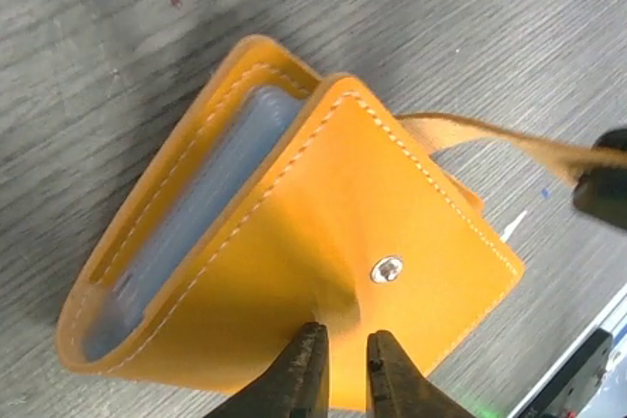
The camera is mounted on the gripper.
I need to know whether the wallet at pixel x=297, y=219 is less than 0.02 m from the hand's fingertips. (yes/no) no
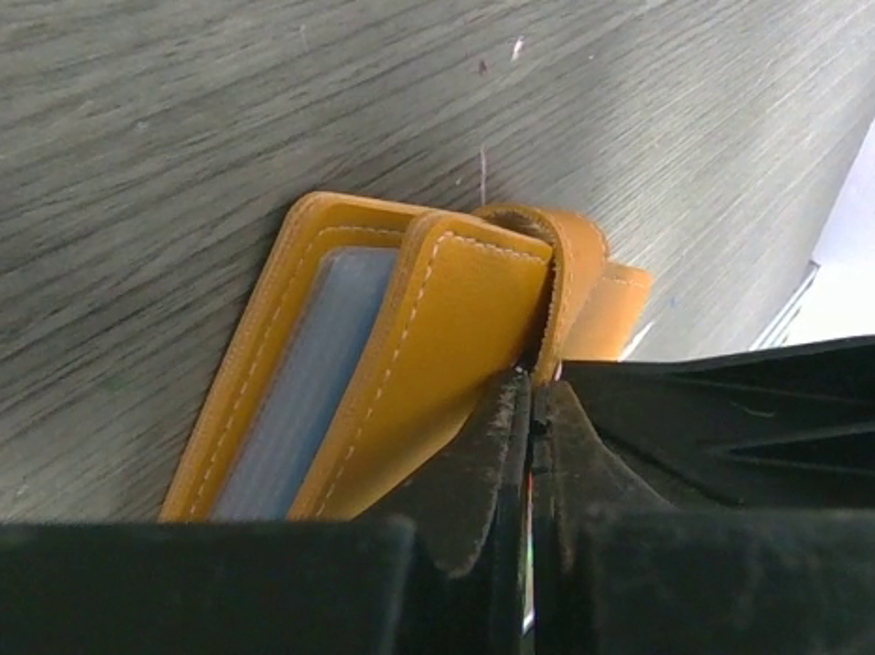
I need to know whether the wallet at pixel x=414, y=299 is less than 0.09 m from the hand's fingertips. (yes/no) yes
